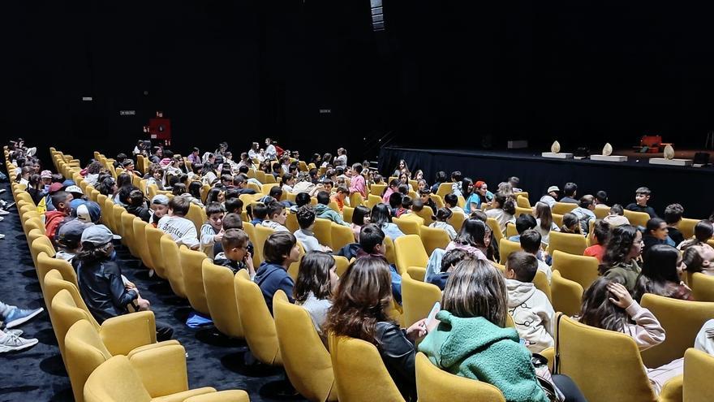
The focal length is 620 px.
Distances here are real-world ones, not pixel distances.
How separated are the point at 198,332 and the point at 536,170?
9041 millimetres

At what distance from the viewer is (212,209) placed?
236 inches

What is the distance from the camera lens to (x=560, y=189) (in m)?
12.1

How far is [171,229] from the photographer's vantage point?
19.7 ft

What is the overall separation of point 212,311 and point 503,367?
9.32 feet

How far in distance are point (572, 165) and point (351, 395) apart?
10007 millimetres

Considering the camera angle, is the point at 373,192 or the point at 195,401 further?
the point at 373,192

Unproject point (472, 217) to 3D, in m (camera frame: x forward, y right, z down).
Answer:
(5.51, 1.03, 0.14)

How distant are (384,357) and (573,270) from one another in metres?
2.53

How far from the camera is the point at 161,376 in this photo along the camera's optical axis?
3131mm

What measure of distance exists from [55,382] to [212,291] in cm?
118

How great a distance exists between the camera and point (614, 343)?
2.80 m

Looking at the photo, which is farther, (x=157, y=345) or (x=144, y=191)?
(x=144, y=191)

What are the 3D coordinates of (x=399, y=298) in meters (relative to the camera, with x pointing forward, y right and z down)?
(4.78, 0.33, 0.75)

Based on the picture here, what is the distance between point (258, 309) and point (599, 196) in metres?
6.23

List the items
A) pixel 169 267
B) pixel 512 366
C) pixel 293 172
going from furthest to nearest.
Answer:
pixel 293 172
pixel 169 267
pixel 512 366

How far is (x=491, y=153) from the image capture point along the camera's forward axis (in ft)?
46.8

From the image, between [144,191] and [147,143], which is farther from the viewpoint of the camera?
[147,143]

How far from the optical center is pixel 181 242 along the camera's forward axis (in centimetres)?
585

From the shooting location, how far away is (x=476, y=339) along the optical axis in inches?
87.2

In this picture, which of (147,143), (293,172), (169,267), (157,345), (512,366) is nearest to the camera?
(512,366)

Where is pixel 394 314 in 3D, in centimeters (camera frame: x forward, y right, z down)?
(351, 21, 65)

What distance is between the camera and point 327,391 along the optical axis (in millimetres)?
3346
